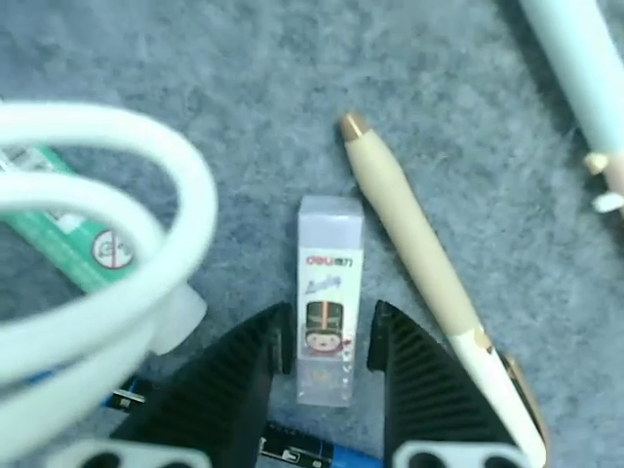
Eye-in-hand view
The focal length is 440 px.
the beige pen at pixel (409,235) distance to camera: 112 mm
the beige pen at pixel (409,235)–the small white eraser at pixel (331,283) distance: 24 mm
